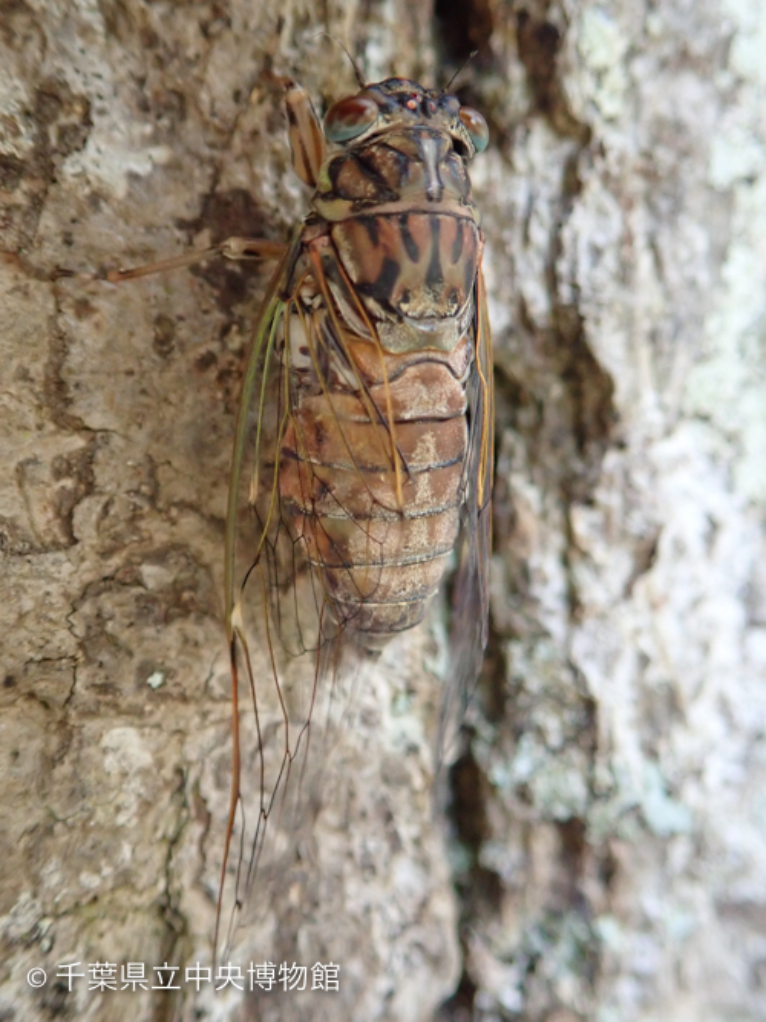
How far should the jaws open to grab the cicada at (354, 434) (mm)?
Around 15 mm, I'd say.
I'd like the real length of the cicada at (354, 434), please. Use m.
About 0.049 m.
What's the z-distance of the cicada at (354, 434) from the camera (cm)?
It's about 4.9 cm away.
